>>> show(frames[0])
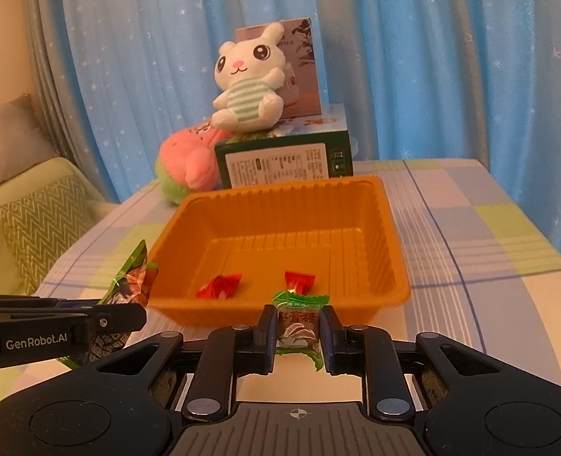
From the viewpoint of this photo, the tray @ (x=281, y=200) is 42.8 cm away.
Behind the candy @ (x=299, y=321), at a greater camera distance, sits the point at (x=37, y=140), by 102.7 cm.
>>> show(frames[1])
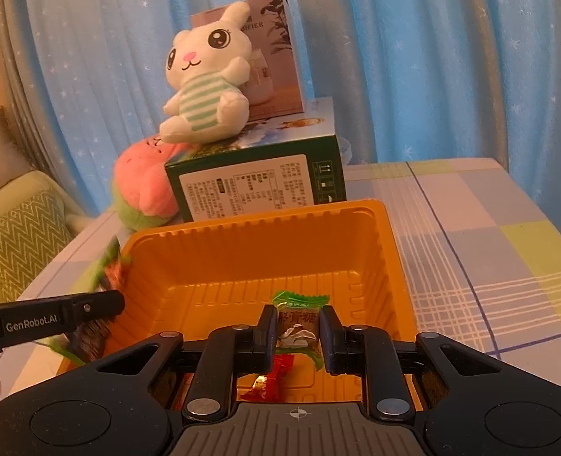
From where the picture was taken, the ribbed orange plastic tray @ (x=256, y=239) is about 31.5 cm away.
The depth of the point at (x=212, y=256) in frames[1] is 33.1 cm.
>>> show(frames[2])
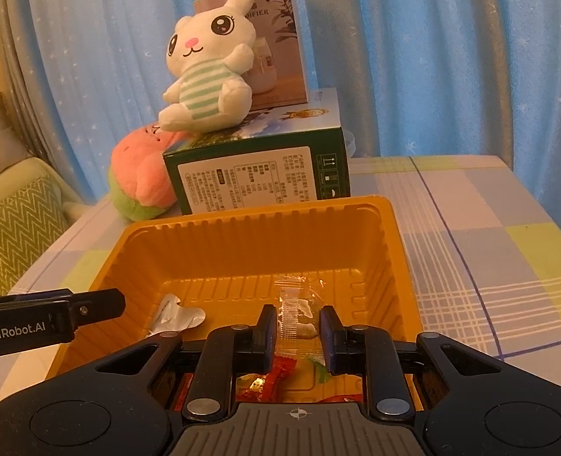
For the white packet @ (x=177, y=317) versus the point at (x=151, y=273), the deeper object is the point at (x=151, y=273).
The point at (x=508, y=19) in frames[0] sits 44.1 cm from the camera.
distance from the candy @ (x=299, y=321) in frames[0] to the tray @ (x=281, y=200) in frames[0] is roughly 31.1 cm
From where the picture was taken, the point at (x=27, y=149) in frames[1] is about 111.9 cm away.
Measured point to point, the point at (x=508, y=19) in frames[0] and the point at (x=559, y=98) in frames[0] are 20.2 cm apart.
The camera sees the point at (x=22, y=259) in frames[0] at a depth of 93.1 cm.
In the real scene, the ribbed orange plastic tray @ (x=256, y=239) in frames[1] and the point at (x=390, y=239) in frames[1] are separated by 13.1 cm, point to point.
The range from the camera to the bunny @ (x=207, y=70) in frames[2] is 32.5 cm.
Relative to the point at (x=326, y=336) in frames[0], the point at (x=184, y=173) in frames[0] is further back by 45.4 cm.
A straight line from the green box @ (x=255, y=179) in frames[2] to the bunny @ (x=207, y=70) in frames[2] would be 13.7 cm long.
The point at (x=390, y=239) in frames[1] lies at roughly 24.3 cm from the camera.
